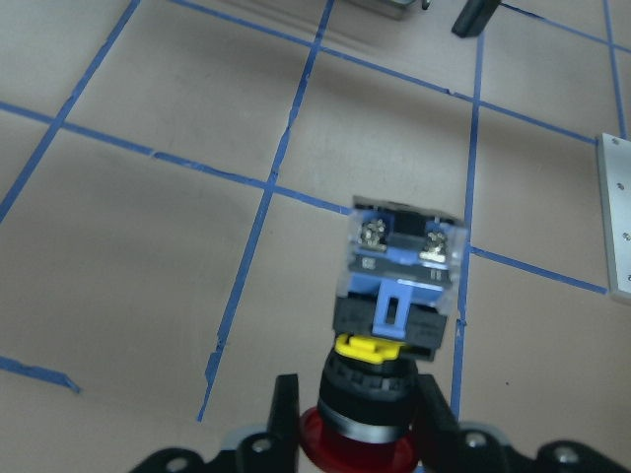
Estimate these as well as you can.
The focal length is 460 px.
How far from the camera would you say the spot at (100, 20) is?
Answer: 56.3 centimetres
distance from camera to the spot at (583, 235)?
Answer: 58.0 centimetres
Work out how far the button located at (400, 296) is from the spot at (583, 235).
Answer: 56.1 centimetres
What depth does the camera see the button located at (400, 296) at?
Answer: 11.7 centimetres
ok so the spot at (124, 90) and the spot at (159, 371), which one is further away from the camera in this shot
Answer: the spot at (124, 90)
